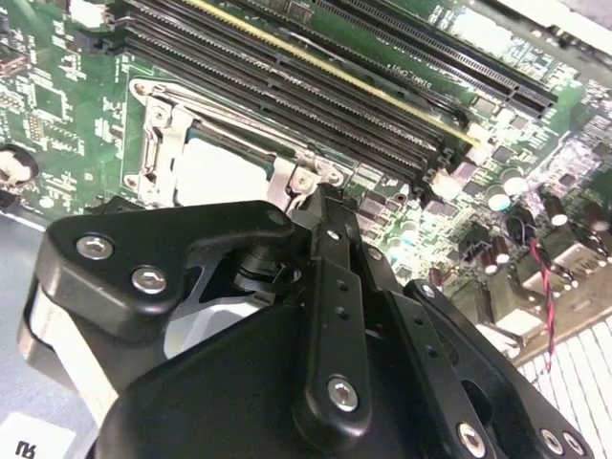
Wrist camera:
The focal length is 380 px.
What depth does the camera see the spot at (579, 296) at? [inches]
6.3 inches

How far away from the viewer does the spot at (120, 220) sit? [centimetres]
7.9 centimetres

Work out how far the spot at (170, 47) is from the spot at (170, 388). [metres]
0.139 metres

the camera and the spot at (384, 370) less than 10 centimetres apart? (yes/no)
Yes

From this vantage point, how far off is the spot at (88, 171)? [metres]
0.206 metres

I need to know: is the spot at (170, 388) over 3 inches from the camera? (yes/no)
No

